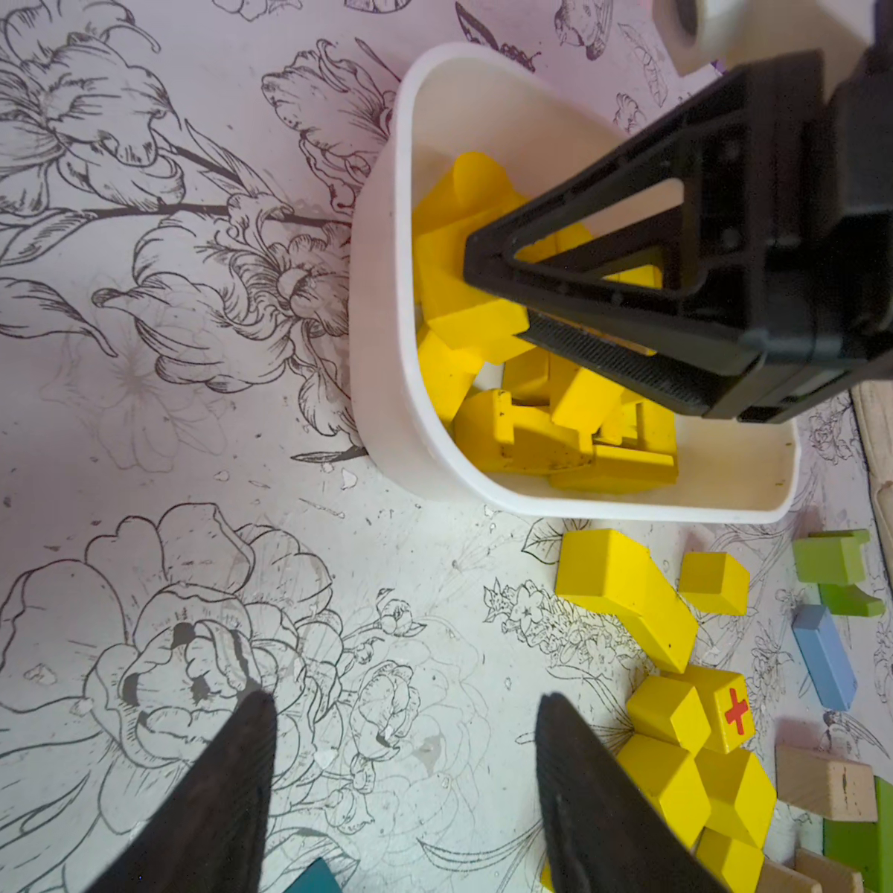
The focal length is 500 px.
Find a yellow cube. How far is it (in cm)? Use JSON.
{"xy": [714, 581], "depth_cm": 28.2}
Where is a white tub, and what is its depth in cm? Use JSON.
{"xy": [471, 103], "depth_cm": 19.8}
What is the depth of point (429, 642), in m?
0.20
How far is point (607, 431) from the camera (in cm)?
23.8
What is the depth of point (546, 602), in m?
0.24
